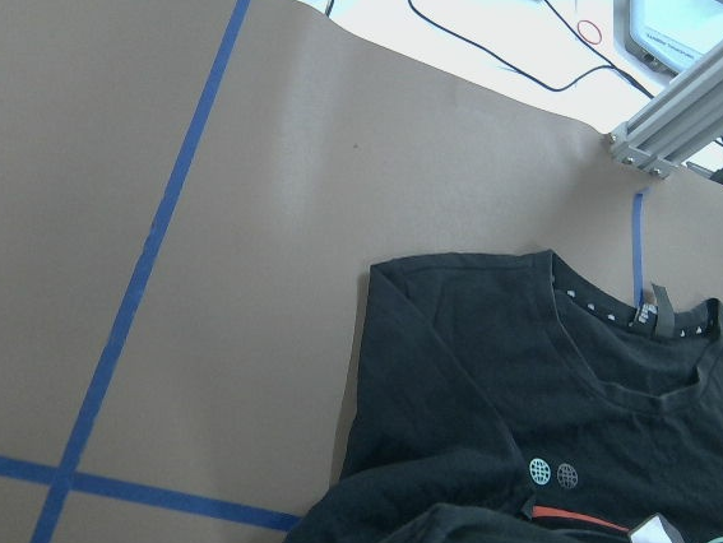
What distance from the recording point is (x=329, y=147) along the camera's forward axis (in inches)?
18.81

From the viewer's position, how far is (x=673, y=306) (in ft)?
1.739

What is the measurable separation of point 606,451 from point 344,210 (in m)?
0.272

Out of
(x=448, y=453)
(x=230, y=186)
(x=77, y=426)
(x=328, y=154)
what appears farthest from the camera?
(x=328, y=154)

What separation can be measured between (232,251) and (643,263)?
0.369 metres

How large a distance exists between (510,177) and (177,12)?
311 mm

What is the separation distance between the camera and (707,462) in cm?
47.3

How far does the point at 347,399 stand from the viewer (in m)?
0.403

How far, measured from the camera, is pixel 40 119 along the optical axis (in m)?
0.411

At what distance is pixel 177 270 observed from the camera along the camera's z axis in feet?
1.309

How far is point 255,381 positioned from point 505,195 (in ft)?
0.893

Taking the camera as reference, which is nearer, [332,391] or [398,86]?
[332,391]

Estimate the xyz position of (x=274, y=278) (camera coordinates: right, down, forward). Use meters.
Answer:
(-0.061, 0.005, 0.419)

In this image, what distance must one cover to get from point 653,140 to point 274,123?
1.136 feet

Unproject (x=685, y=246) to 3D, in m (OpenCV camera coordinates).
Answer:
(0.312, -0.024, 0.565)

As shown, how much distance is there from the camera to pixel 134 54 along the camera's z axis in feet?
1.489

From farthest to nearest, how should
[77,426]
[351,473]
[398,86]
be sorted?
[398,86], [351,473], [77,426]

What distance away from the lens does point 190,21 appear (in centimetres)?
48.3

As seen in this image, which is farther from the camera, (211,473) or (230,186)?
(230,186)

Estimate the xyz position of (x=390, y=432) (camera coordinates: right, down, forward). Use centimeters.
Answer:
(2.0, 10.9, 39.8)

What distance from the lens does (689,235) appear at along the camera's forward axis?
57.3 cm

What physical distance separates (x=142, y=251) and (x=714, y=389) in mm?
477

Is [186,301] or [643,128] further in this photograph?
[643,128]
